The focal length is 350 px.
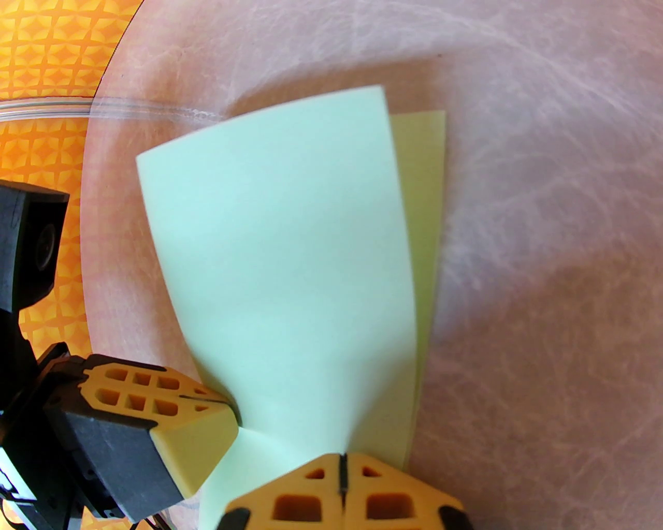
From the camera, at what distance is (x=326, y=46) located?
0.081m

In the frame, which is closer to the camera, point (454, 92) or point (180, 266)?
point (454, 92)

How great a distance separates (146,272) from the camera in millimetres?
192

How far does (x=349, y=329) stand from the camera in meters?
0.081

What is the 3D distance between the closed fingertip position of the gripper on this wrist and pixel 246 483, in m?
0.078

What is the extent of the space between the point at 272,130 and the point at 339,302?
46 mm

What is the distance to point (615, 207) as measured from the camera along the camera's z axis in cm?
4.3

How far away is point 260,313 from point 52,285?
0.099m

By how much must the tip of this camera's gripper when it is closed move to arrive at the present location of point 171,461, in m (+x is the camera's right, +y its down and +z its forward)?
(-0.059, 0.012, 0.006)

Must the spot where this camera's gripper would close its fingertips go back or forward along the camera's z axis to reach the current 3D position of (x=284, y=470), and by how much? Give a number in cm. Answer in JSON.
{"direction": "forward", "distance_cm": 2.3}

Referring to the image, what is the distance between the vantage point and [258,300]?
0.315 feet

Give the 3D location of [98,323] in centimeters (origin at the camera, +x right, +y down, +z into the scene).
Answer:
(-31.4, 5.0, 37.1)

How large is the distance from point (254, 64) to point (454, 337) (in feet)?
0.364

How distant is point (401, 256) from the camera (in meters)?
0.072

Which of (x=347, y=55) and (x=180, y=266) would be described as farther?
(x=180, y=266)

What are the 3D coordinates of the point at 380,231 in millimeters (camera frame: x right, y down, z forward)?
(10, -11, 73)

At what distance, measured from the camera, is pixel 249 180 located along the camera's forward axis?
0.282 feet

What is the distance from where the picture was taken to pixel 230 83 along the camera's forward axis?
0.114m

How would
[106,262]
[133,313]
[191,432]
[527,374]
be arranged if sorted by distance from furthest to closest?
[106,262]
[133,313]
[191,432]
[527,374]

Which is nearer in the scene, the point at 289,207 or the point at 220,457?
the point at 289,207

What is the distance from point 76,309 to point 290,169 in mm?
652

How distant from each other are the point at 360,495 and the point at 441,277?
51 millimetres

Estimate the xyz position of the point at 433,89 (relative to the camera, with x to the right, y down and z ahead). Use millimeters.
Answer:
(21, -42, 64)

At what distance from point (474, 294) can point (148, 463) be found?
11.4cm

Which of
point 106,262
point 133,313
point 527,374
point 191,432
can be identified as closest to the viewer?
point 527,374

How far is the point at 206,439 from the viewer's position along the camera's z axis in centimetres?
11.1

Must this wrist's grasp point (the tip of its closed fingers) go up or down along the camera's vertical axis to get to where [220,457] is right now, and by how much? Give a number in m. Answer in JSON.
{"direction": "down", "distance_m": 0.018}
